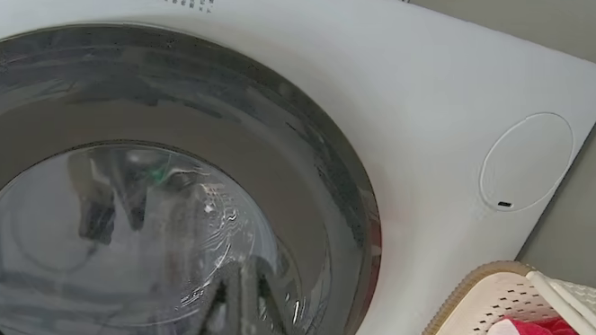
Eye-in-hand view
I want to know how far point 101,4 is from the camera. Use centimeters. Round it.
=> About 31 centimeters
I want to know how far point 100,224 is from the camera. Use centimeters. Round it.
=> About 41 centimeters
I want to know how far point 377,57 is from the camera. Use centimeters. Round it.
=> About 38 centimeters
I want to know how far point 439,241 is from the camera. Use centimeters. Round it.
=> About 48 centimeters
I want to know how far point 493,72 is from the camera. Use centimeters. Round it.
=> About 41 centimeters
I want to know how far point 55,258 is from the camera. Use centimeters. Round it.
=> About 41 centimeters
